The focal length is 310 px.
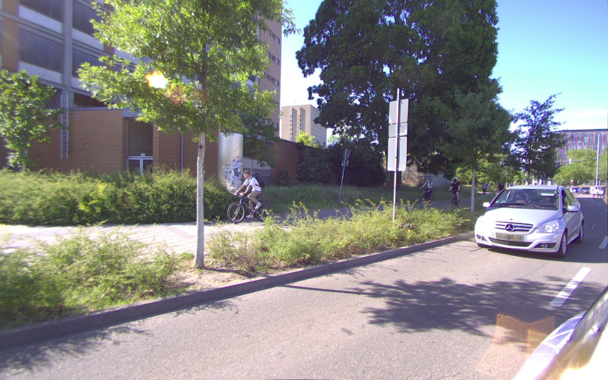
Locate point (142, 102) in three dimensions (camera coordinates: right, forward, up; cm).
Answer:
(-229, 458, 118)

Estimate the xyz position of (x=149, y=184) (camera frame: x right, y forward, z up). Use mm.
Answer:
(-4889, 10197, 60)

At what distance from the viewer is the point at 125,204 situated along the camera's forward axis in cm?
950

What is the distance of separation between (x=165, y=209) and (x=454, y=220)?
882 centimetres

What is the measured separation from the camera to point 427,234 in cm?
864

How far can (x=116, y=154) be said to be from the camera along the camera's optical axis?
17.8 m

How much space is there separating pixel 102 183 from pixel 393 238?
8.84 meters

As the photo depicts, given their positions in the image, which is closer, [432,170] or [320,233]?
[320,233]

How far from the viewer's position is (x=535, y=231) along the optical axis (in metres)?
6.86

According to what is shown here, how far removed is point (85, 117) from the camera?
728 inches

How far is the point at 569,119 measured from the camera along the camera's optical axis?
63.5 feet

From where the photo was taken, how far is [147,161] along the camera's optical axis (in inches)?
768

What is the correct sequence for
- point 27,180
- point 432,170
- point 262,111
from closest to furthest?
point 262,111
point 27,180
point 432,170

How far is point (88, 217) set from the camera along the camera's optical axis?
903cm

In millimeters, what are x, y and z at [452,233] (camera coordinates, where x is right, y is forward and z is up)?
(4520, 9276, -1337)

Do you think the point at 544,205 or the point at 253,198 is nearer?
the point at 544,205

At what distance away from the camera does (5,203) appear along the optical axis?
907 cm

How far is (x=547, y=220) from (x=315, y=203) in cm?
951

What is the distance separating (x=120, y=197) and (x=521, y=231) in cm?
1079

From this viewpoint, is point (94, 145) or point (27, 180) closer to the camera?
point (27, 180)

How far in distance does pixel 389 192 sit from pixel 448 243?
17.0 meters

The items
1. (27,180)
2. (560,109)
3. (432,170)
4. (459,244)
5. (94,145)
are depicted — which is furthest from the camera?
(432,170)

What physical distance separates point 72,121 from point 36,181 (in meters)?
11.0
